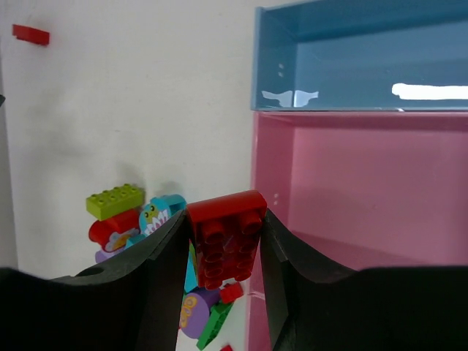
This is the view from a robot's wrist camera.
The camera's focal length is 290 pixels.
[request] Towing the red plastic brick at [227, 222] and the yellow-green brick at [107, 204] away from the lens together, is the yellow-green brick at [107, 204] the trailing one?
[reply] no
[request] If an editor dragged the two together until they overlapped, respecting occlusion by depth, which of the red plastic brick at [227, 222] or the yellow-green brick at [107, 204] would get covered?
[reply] the yellow-green brick
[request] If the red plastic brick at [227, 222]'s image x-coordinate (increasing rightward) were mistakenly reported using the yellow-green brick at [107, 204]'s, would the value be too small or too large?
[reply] too small
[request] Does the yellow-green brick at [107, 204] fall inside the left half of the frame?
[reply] yes
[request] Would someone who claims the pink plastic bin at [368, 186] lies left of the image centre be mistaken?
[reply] yes
